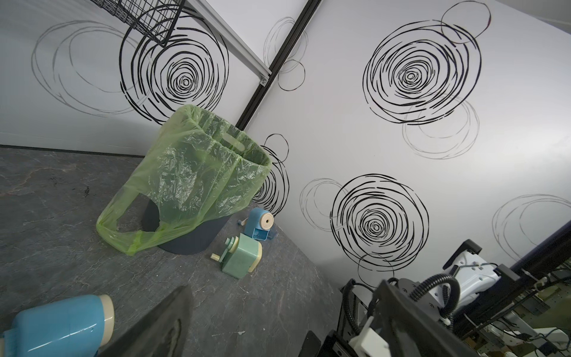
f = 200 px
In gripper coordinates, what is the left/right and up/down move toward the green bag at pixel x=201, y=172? left 13.0 centimetres and down 4.4 centimetres
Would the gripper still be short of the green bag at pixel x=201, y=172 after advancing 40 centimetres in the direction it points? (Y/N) N
